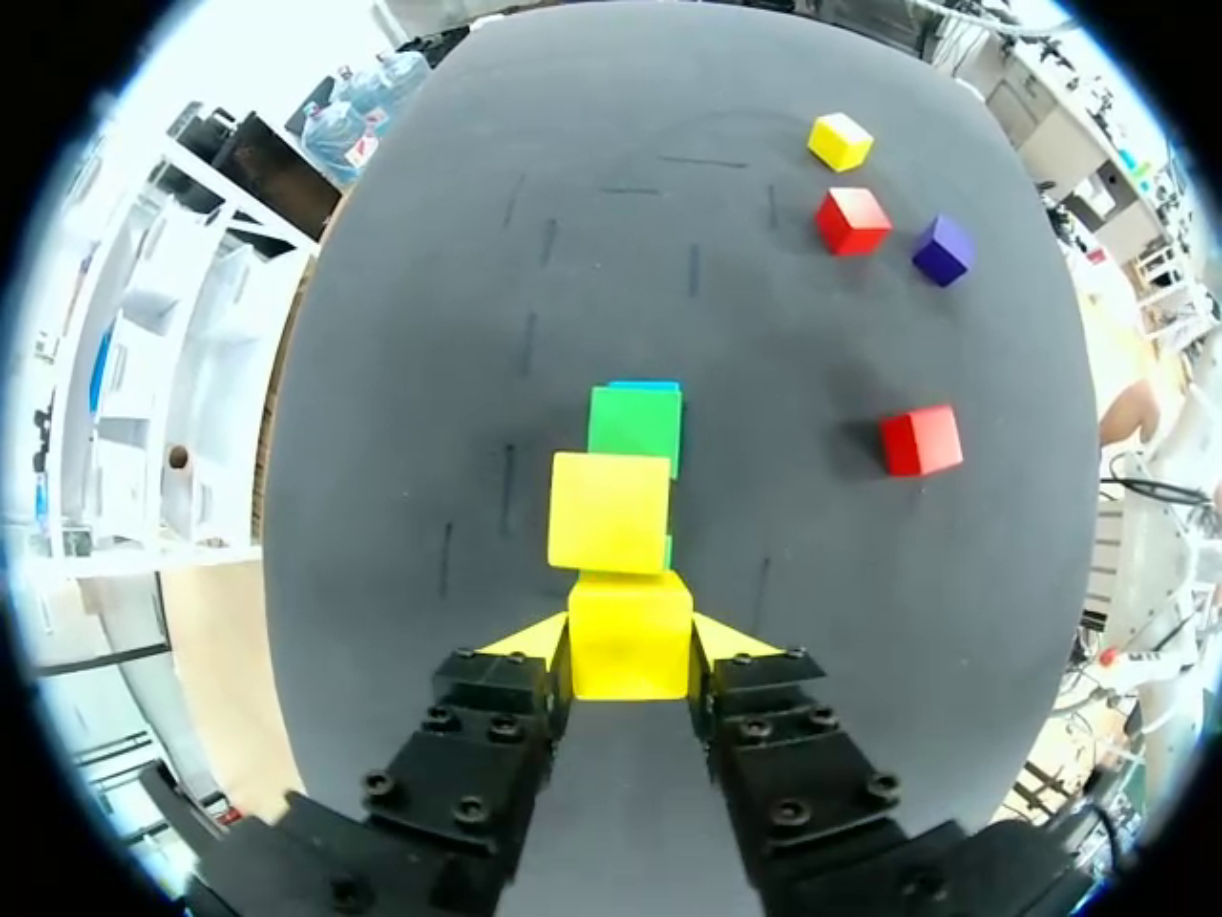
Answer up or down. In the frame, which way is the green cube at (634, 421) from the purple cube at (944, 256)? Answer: Down.
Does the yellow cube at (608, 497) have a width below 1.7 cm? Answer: No.
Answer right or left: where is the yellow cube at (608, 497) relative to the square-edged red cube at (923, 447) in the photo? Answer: Left.
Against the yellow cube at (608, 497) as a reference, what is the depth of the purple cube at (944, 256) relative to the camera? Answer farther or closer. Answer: Farther.
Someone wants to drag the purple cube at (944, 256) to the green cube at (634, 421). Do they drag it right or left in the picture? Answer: Left.
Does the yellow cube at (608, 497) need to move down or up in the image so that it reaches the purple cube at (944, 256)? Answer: Up.
